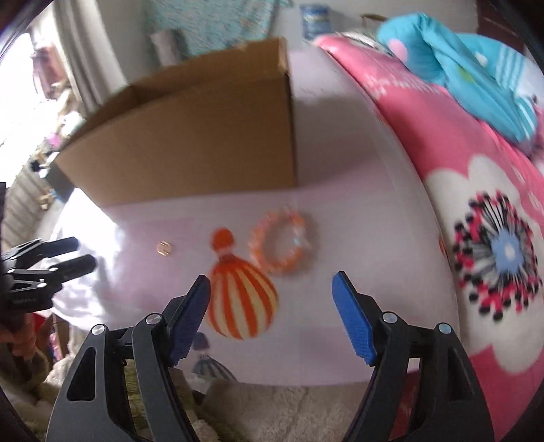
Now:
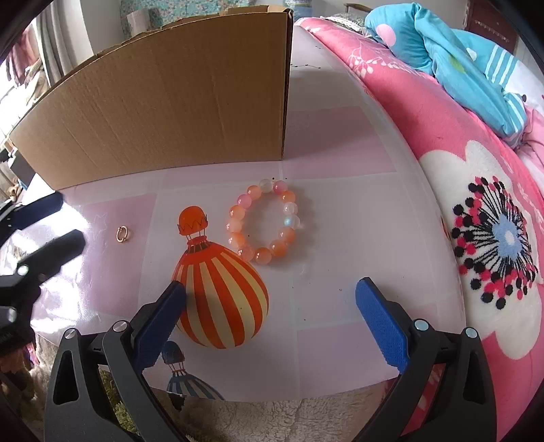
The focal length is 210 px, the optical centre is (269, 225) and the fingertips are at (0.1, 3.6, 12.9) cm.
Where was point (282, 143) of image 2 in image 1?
[294, 175]
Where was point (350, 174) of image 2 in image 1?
[353, 198]
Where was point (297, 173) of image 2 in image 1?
[307, 200]
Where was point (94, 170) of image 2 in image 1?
[139, 194]
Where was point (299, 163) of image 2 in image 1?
[309, 189]
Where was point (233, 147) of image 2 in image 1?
[255, 180]
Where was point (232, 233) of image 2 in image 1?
[252, 250]
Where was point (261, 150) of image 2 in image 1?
[277, 182]
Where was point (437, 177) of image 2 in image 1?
[439, 196]
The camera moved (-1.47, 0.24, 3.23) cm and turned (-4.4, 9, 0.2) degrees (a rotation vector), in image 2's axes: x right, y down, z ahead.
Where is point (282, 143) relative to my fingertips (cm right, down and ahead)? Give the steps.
Same point in image 1: (294, 175)
Lens distortion: small
Corrected for the turn = (294, 175) rotated by (4.4, -9, -0.2) degrees = (261, 158)
Disparity in x = 261 − 282 = -21 px
Pixels from centre = 261 − 269 = -8 px
Depth = (focal length × move right − pixels from centre × move ahead) ÷ disparity = (210 × (-1.47) − (-8) × 3.23) ÷ (-21) = (-308.7 − (-25.84)) ÷ (-21) = -282.86 ÷ (-21) = 13.5 cm
Right of the camera ≈ 0.9 cm
Down from the camera ≈ -5.6 cm
From the fingertips = (right, down, depth) − fingertips = (0.9, -5.6, 13.5) − (0.1, 3.6, 12.9) = (0.8, -9.2, 0.6) cm
If I closed now, would that point be between the fingertips? no
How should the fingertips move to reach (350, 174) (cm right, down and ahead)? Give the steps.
Same point in image 1: (353, 198)
Lens distortion: small
Corrected for the turn = (353, 198) rotated by (4.4, -9, -0.2) degrees = (317, 183)
Disparity in x = 317 − 350 = -33 px
Pixels from centre = 317 − 269 = 48 px
Depth = (focal length × move right − pixels from centre × move ahead) ÷ disparity = (210 × (-1.47) − 48 × 3.23) ÷ (-33) = (-308.7 − 155.04) ÷ (-33) = -463.74 ÷ (-33) = 14.1 cm
Right of the camera ≈ 5.8 cm
Down from the camera ≈ -3.6 cm
From the fingertips = (right, down, depth) − fingertips = (5.8, -3.6, 14.1) − (0.1, 3.6, 12.9) = (5.7, -7.2, 1.2) cm
If I closed now, would that point be between the fingertips? no
